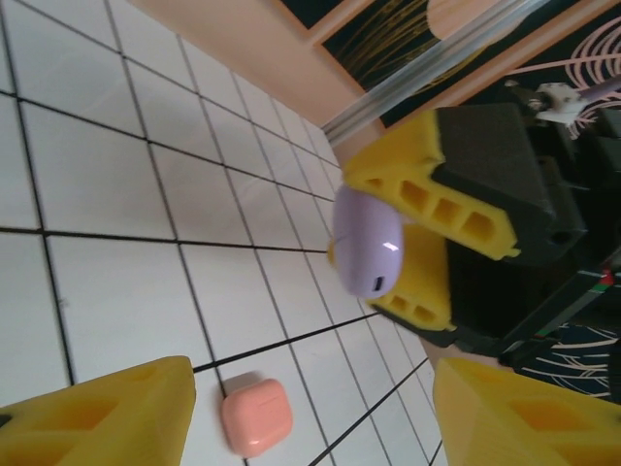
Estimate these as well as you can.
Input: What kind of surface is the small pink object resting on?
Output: White tiles with dark grid lines
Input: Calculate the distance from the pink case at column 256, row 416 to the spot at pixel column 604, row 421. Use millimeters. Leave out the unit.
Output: 236
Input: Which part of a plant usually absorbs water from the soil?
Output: The roots usually absorb water from the soil.
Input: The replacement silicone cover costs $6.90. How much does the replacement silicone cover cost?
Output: The replacement silicone cover costs $6.90.
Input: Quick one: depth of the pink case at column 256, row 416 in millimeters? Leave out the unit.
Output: 261
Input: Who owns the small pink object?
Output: The photo can't tell
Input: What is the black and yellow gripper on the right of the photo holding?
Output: A small rounded lavender object
